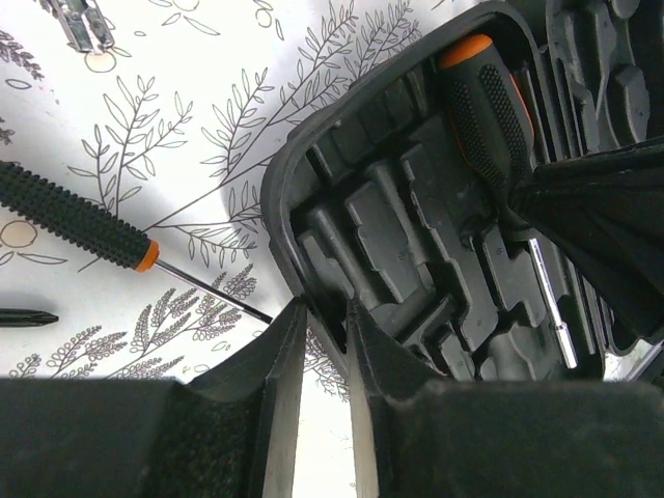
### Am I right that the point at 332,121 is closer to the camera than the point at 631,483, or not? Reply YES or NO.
NO

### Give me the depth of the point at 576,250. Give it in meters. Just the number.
0.164

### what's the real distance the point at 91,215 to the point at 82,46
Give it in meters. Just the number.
0.048

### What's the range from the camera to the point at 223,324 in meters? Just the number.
0.152

